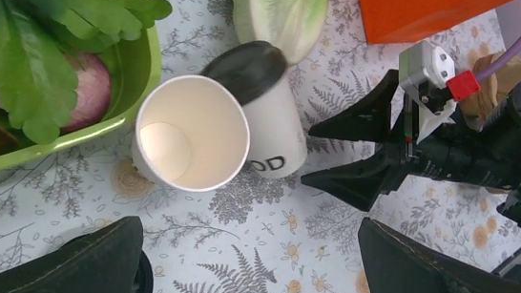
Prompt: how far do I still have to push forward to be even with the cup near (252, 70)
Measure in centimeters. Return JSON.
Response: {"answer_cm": 18.7}

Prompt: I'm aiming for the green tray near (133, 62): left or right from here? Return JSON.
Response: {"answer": "left"}

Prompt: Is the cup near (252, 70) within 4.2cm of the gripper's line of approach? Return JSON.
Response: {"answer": false}

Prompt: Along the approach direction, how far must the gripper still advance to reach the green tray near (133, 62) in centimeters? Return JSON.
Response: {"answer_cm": 20.5}

